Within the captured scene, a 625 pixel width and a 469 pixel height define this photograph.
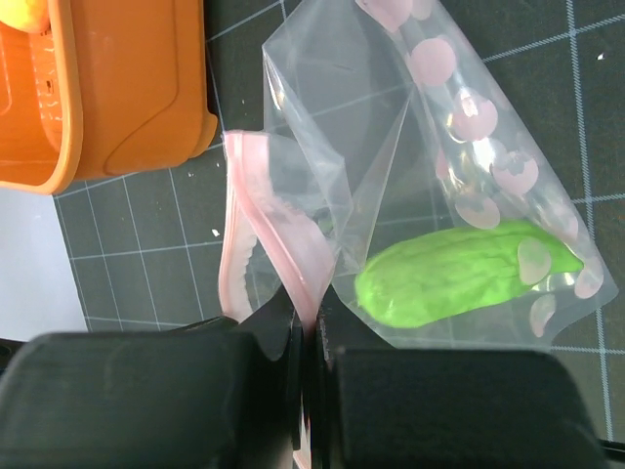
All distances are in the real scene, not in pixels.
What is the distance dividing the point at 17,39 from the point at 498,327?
698 millimetres

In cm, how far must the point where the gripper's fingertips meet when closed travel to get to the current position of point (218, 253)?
32.9

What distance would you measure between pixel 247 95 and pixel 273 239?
0.313 m

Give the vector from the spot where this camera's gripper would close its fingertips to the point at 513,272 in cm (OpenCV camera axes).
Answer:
(12.0, 0.4, 7.5)

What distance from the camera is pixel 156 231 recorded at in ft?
1.694

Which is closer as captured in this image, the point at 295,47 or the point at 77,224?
the point at 295,47

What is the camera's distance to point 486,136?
27.5cm

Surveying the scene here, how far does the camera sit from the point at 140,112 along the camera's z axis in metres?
0.328

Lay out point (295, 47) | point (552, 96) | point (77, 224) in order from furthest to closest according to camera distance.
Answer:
point (77, 224)
point (295, 47)
point (552, 96)

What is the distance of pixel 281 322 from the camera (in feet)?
0.299

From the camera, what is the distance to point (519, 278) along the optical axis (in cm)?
22.5

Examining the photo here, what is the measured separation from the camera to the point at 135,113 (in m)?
0.323

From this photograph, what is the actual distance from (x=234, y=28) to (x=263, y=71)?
57mm

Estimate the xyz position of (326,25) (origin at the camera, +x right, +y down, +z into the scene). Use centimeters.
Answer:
(1.1, -18.0, 32.9)

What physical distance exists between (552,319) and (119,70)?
383 mm

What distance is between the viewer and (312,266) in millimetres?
122

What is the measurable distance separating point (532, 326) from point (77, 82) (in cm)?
38.1

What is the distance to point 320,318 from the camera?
3.77 inches

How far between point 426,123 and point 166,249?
37.2cm

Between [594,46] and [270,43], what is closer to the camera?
[594,46]

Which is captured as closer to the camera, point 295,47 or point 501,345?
point 501,345

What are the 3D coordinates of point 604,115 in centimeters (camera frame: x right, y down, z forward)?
(18.7, -7.6, 24.3)

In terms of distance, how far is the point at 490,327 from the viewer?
30.8 cm

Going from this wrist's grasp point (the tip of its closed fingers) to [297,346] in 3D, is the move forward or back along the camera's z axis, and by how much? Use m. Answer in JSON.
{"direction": "back", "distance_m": 0.070}

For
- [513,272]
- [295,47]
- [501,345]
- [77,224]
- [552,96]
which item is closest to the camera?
[513,272]

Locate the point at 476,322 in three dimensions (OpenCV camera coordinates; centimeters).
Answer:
(13.4, 7.4, 31.5)

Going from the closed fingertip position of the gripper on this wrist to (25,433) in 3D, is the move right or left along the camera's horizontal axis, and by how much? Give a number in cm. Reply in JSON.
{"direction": "left", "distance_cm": 1.9}
